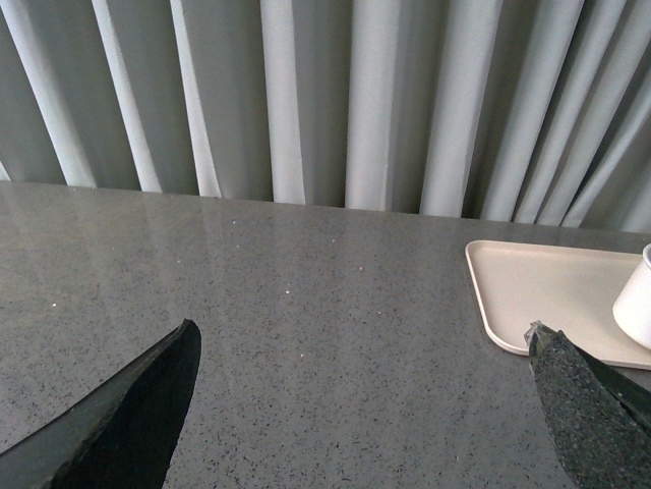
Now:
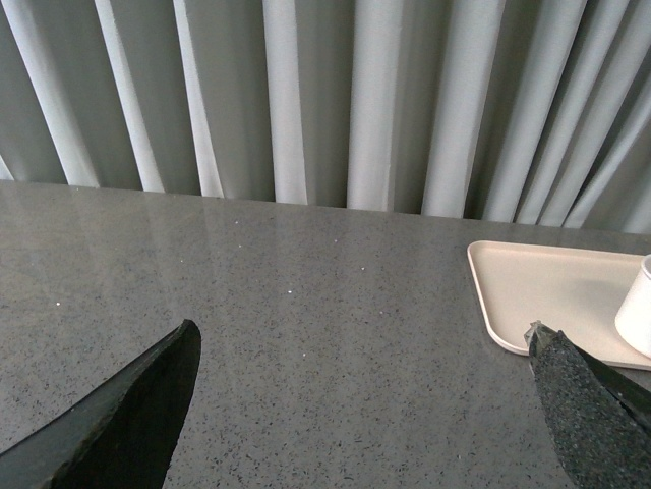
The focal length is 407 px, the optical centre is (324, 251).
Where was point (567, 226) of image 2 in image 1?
[565, 225]
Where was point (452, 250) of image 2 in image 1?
[450, 249]
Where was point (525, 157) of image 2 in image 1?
[523, 156]
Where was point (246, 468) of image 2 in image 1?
[243, 469]
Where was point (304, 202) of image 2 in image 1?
[302, 201]
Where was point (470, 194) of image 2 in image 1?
[468, 193]
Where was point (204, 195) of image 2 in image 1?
[202, 195]
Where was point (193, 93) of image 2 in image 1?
[190, 92]
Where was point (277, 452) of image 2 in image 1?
[274, 454]
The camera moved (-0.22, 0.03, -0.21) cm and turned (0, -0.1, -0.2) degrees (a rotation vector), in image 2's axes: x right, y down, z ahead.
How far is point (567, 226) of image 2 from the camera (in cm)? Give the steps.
In image 1: (565, 225)
Lens distortion: small
Corrected for the turn = (565, 225) rotated by (0, 0.1, 0.2) degrees = (566, 226)
Disparity in x = 566 - 567 = -1 px, too small to triangulate
Depth ~ 67.2 cm
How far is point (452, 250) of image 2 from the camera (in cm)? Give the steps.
In image 1: (450, 249)
Lens distortion: small
Corrected for the turn = (450, 249) rotated by (0, 0.1, 0.2) degrees = (451, 249)
Disparity in x = 451 - 452 = -1 px, too small to triangulate
Depth ~ 59.5 cm
